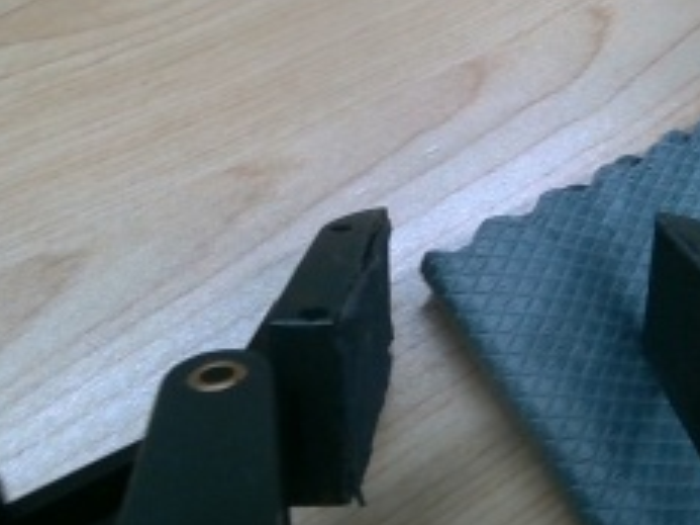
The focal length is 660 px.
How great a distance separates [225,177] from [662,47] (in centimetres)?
9.6

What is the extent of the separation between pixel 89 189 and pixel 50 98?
22 mm

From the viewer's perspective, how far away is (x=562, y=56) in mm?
133

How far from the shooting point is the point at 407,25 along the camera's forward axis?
0.14m

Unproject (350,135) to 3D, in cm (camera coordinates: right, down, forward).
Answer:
(0.0, -2.5, 12.7)

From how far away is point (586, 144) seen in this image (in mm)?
124

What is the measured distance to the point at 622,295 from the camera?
9.5 cm

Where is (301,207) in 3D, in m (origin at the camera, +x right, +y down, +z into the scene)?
(-0.008, -0.010, 0.121)

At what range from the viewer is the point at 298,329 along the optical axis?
2.75 inches

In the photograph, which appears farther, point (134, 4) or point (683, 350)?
point (134, 4)

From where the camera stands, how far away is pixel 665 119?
4.96 inches

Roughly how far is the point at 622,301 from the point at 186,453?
6.5 cm

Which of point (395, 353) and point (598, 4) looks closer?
point (395, 353)

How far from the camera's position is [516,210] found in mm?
119

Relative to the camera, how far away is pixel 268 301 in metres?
0.11

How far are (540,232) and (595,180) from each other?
0.02 metres

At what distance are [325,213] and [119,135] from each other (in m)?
0.04

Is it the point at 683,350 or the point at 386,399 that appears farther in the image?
the point at 386,399

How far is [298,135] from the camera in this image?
127 mm

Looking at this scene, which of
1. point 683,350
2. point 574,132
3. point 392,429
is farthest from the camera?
point 574,132

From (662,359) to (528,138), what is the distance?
0.06 meters

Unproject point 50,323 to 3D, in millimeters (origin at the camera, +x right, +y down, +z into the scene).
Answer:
(-47, 9, 114)

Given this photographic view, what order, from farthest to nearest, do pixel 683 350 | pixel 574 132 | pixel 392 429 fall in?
1. pixel 574 132
2. pixel 392 429
3. pixel 683 350
